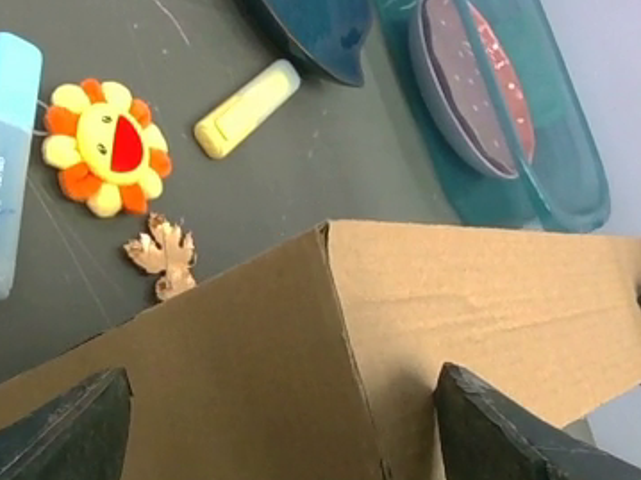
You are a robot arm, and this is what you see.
1. How far are the pincers' tips from the yellow marker?
[1] 160.1 cm
[2] 50.8 cm
[3] 28.6 cm
[4] 90.2 cm
3
2. Tell the distance of the fingers tips to the plain brown cardboard die-cut box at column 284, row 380.
0.7 cm.
